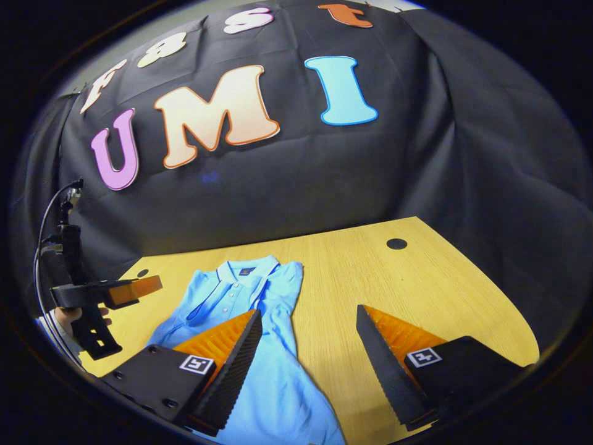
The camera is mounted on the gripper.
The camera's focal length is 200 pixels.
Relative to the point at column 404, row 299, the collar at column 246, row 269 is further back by 0.181 meters.
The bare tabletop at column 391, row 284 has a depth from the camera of 0.337 meters.
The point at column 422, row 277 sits 0.328 meters from the camera.
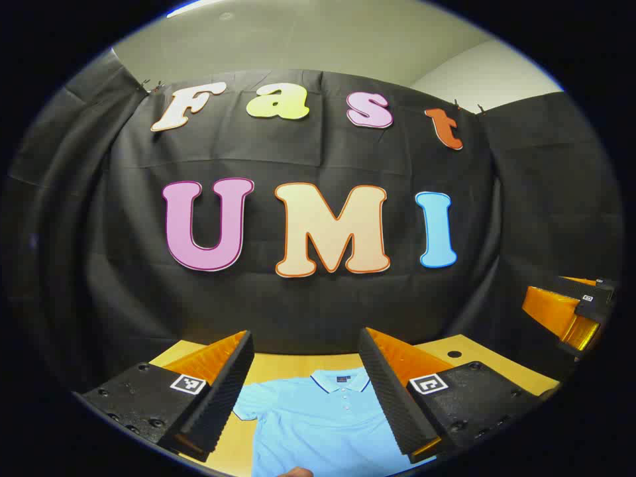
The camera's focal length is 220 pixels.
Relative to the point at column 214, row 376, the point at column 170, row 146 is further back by 0.497 meters.
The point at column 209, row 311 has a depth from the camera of 0.548 meters.
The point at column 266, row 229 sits 0.577 meters from the camera.
